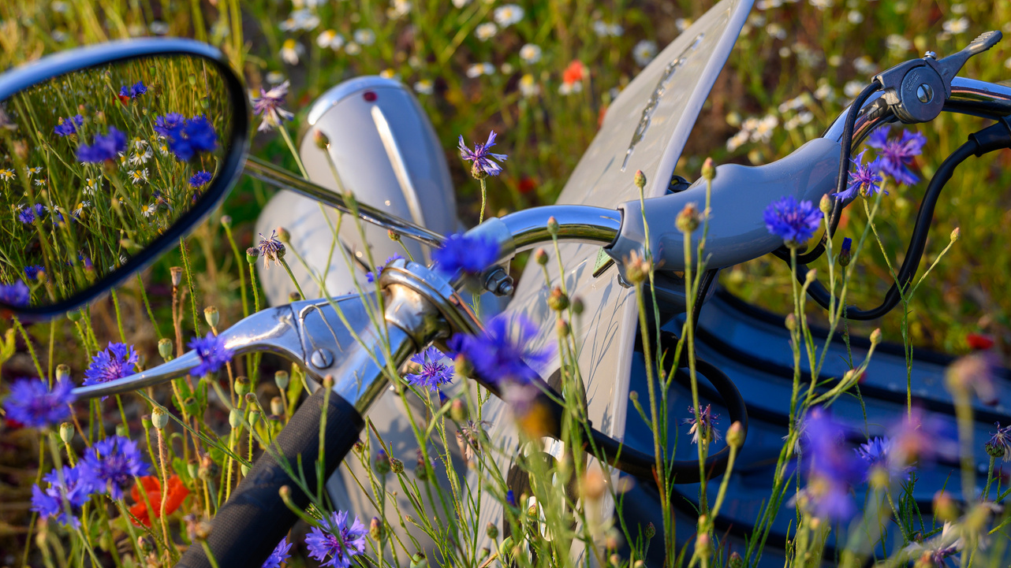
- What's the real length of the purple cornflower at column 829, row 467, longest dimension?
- Maybe 4 centimetres.
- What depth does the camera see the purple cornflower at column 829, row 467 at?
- Looks like 34 centimetres.
